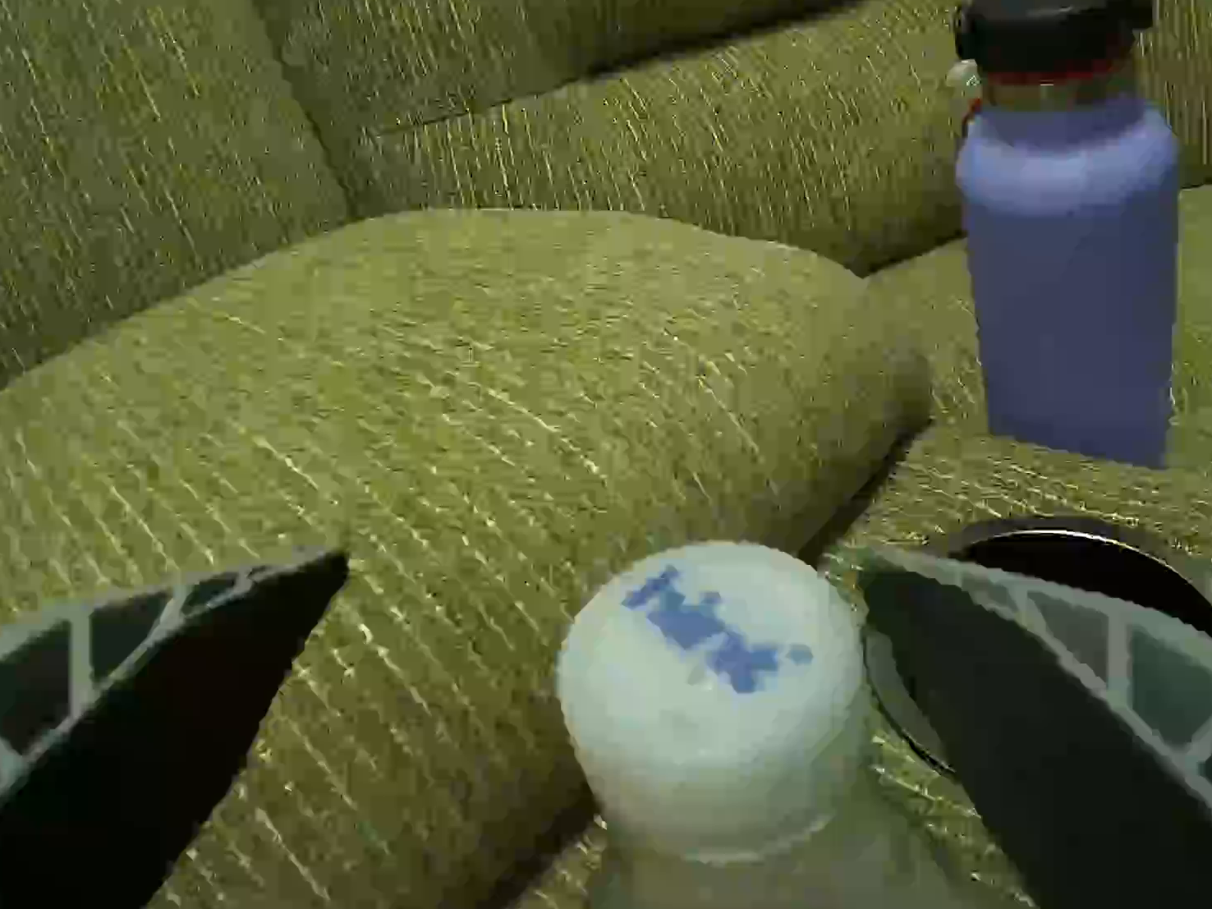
If the camera panned right, would the bottle @ (1062, 158)'s distance from the centre of the view grow?
Answer:
No.
Which side of the white cap @ (712, 695), left or right, should a spoon go if it must sit between the white cap @ (712, 695) and the bottle @ (1062, 158) in the picture?
Answer:
Right.
Moving sideways at a steady speed, the black loop lid @ (1048, 17) would exit the picture quickest by heading which way, right or left?
Answer:
Right.
After a 180-degree roll of the camera about its lens axis, is the black loop lid @ (1048, 17) pictured to the right or left of the white cap @ (712, 695)?
Answer:
Left.
Which of the bottle @ (1062, 158) or the white cap @ (712, 695) would a ball rolled straight from the camera at constant speed hit first, if aimed at each in turn?
Answer:
The white cap.
